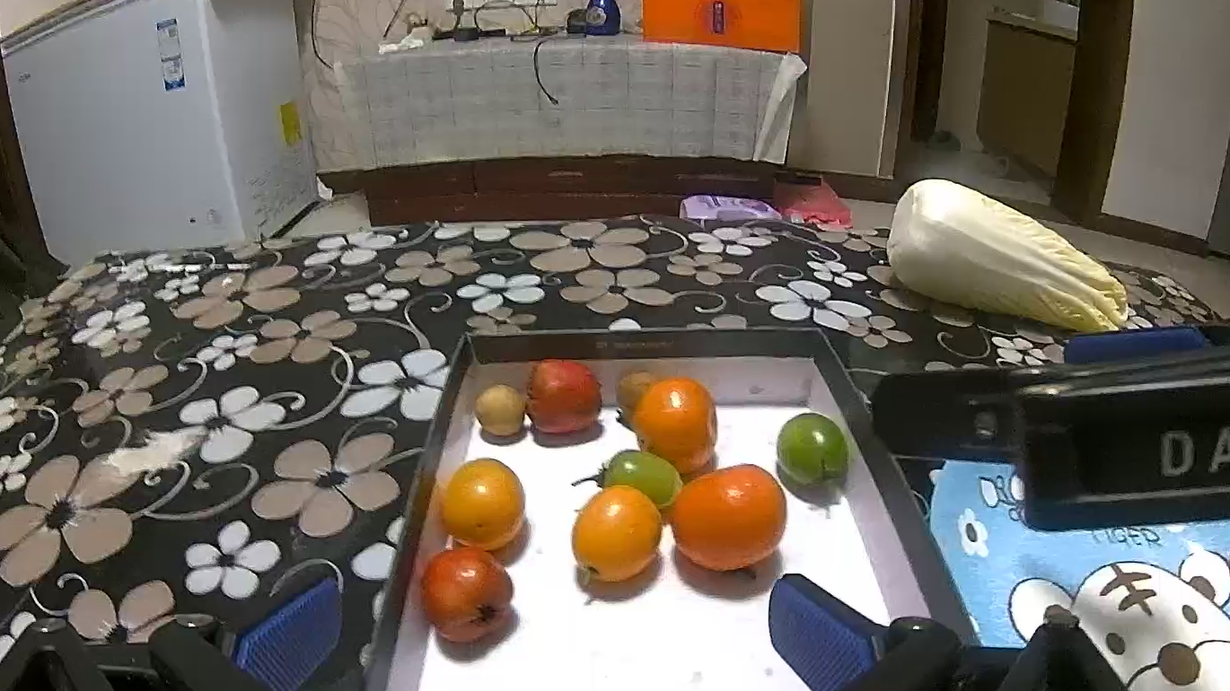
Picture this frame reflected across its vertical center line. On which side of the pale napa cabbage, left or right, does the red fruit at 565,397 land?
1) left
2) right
2) right
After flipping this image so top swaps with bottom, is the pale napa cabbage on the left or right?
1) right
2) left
1) right
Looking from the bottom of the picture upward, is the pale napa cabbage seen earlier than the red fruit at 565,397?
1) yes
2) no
2) no
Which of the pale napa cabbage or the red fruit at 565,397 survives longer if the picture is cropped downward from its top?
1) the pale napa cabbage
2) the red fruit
2) the red fruit
